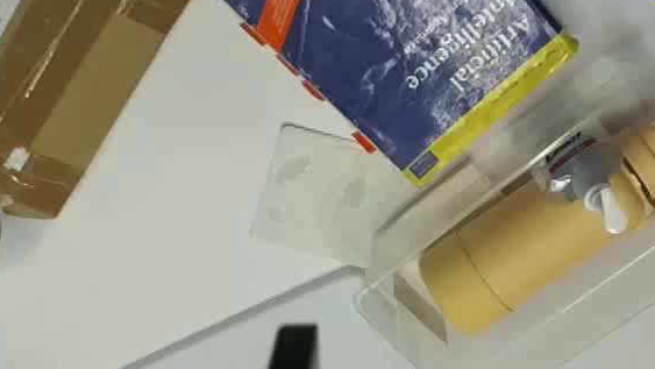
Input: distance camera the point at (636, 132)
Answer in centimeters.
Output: 71.4 cm, roughly.
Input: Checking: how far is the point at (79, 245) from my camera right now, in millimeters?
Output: Its depth is about 795 mm.
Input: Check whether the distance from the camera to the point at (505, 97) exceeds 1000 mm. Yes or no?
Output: No.
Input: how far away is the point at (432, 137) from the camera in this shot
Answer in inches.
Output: It's roughly 28.3 in from the lens.
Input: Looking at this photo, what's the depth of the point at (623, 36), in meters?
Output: Somewhere near 0.739 m.
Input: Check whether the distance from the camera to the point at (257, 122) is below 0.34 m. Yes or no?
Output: No.
